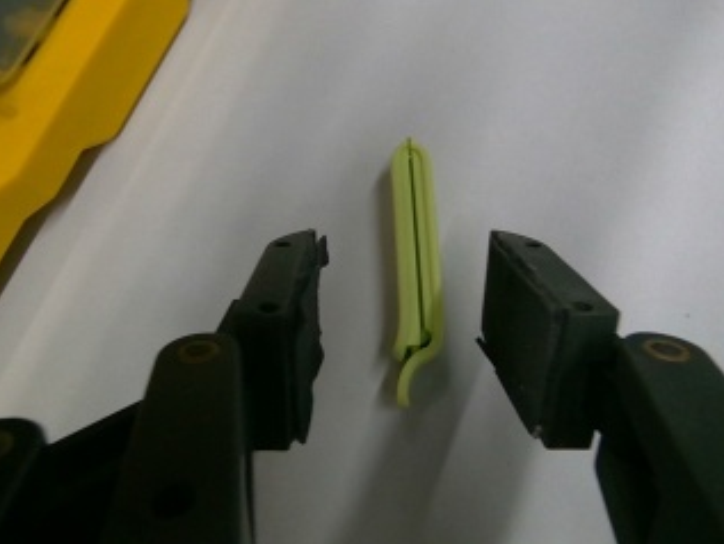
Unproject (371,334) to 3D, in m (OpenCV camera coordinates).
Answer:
(0.002, 0.016, 0.129)

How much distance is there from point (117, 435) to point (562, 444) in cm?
6.9

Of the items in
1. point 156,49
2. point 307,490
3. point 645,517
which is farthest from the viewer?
point 156,49

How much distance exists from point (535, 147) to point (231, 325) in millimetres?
100

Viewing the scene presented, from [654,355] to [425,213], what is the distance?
67 mm

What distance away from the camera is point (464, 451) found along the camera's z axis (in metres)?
0.119

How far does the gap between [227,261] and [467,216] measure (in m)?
0.067

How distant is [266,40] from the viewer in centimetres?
15.5

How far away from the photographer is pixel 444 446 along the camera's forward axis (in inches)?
4.73

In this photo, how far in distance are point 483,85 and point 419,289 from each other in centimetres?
6.6

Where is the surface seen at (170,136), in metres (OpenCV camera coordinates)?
(-0.058, -0.041, 0.150)

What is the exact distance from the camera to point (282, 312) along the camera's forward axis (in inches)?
3.00

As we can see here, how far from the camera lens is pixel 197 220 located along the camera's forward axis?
142mm

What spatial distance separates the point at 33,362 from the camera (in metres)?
0.136

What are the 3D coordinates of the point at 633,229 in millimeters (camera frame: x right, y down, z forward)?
(71, -11, 128)

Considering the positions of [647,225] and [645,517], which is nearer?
[645,517]

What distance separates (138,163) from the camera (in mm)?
148

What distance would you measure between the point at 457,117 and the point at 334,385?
0.082 m

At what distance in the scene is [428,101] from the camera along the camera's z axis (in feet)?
0.472

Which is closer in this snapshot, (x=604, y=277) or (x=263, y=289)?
(x=263, y=289)

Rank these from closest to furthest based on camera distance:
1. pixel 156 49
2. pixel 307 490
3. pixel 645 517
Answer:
pixel 645 517 → pixel 307 490 → pixel 156 49

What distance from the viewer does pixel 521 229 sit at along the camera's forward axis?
13.2 centimetres

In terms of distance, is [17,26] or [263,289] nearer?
[263,289]
